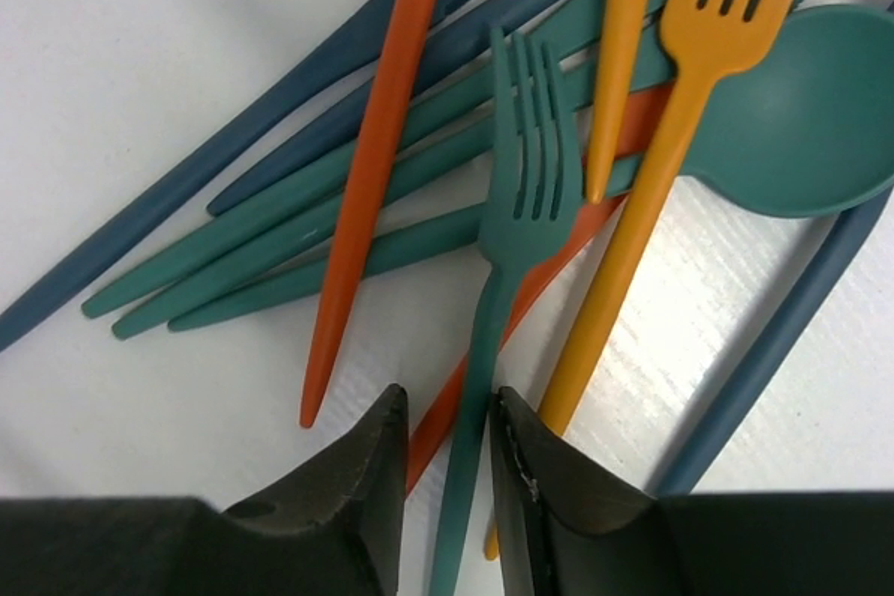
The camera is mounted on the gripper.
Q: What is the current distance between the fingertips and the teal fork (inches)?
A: 2.2 inches
